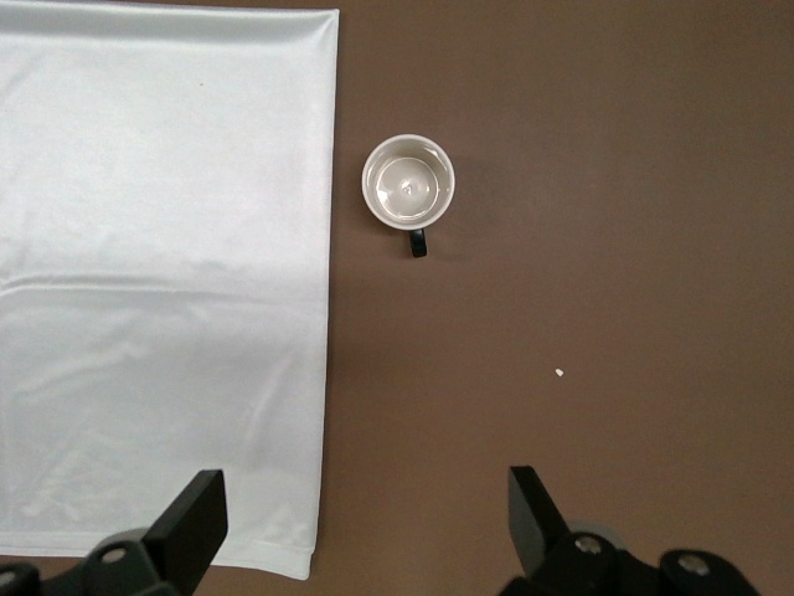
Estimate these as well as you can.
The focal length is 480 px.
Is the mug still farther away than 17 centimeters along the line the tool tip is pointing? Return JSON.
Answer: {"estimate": true}
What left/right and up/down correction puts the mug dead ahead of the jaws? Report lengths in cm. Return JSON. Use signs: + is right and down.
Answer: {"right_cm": 2.6, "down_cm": -15.9}
